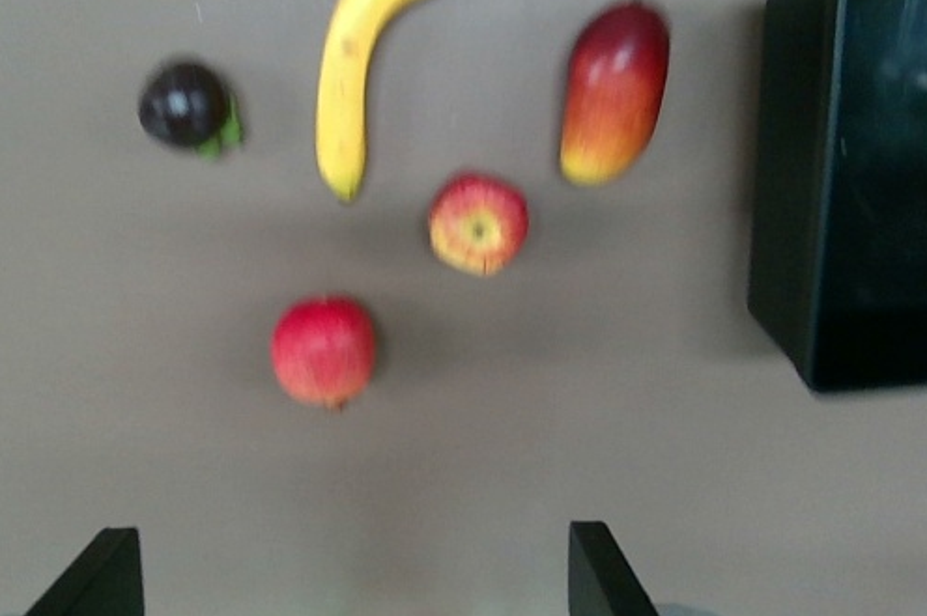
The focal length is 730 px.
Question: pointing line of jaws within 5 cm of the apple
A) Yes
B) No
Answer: B)

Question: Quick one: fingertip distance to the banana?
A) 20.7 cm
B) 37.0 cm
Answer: B)

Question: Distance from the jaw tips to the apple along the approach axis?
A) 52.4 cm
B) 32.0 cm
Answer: B)

